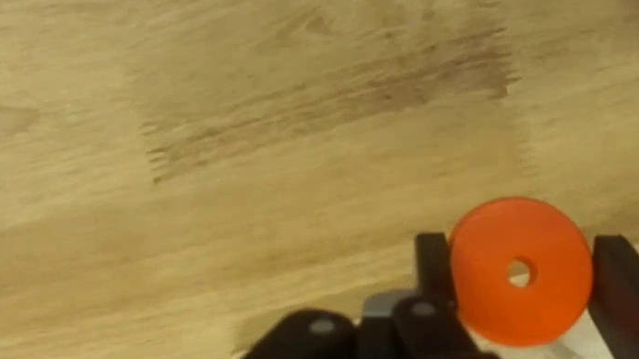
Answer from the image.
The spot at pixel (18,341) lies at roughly 24.7 centimetres from the camera.
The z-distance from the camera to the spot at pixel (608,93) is 24.1 centimetres.
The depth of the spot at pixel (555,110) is 24.2 centimetres.
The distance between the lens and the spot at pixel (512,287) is 16.0 centimetres.
